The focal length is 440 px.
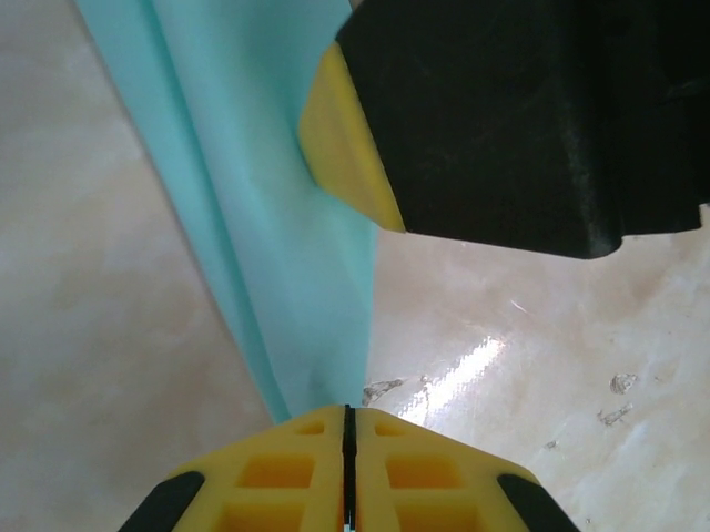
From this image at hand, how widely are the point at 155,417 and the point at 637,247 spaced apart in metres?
0.150

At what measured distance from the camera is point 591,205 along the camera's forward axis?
5.5cm

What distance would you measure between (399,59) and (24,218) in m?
0.092

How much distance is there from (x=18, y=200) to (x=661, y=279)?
184 mm

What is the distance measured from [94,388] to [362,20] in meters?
0.099

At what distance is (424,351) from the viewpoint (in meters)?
0.122

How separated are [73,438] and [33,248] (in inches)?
1.80

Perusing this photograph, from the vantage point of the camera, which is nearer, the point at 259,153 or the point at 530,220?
the point at 530,220

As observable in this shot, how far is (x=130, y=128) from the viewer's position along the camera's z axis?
0.105 metres

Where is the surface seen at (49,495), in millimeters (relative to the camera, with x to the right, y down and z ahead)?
(-70, 53, 101)

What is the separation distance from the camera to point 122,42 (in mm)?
105

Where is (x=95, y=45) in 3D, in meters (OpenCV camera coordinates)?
(-0.060, -0.054, 0.103)

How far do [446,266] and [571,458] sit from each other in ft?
0.238

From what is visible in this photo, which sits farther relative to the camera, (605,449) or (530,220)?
(605,449)

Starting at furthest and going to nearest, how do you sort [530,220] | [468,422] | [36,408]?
[468,422] > [36,408] > [530,220]

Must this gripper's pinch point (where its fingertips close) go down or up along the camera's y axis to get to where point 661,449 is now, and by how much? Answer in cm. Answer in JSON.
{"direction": "down", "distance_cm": 2.4}

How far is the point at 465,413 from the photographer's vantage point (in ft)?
0.410

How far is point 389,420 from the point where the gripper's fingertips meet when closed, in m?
0.015

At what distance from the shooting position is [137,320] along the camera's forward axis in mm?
105

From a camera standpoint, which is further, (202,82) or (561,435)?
(561,435)

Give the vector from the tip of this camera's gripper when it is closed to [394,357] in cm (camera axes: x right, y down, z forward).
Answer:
(1.2, -1.0, 2.6)

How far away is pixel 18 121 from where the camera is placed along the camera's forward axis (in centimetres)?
10.0

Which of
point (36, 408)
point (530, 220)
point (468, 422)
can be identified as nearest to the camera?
point (530, 220)

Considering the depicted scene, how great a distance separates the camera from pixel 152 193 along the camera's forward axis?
0.349 feet

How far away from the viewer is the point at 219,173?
0.107 metres

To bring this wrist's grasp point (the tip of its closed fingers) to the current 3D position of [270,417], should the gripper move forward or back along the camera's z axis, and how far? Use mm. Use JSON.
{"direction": "forward", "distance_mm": 19}

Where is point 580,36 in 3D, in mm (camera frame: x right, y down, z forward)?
(26, -26, 48)
